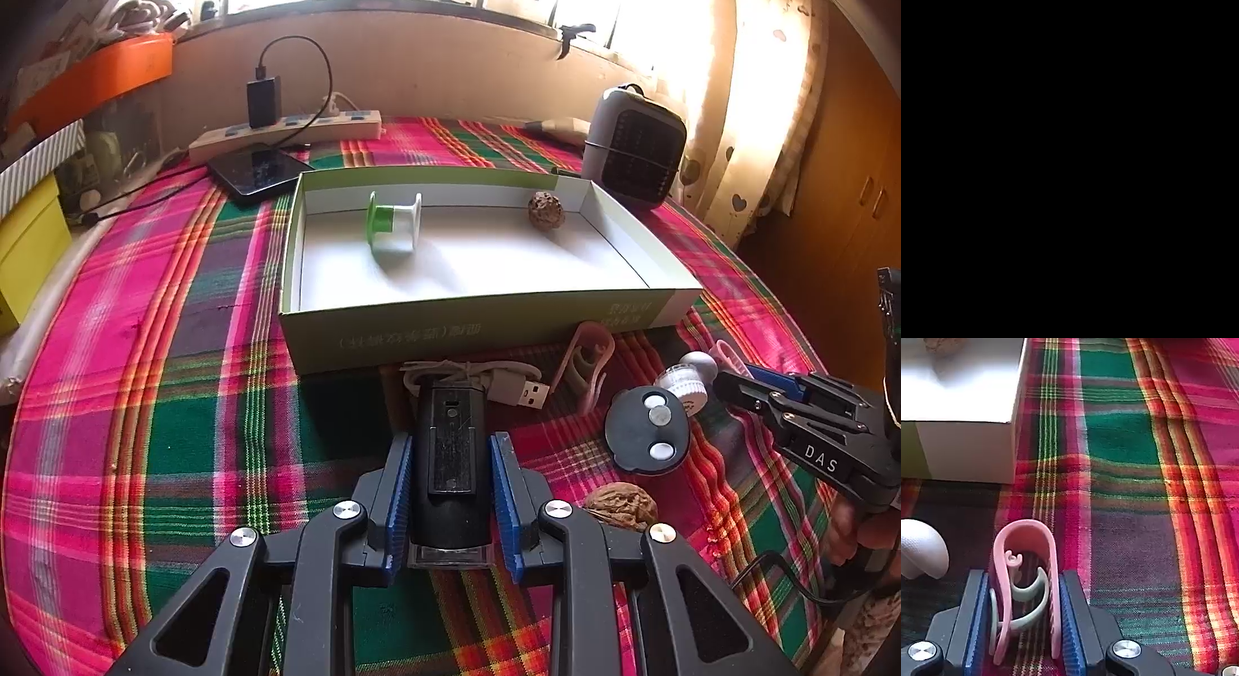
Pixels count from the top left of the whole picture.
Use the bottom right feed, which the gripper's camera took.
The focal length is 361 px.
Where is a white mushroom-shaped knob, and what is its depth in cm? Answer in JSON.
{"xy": [918, 550], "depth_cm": 11.7}
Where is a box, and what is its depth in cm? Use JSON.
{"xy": [964, 456], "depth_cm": 14.8}
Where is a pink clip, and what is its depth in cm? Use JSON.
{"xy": [1024, 584], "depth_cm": 12.3}
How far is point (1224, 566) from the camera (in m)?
0.13
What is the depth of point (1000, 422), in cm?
13.3
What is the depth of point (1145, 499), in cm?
15.4
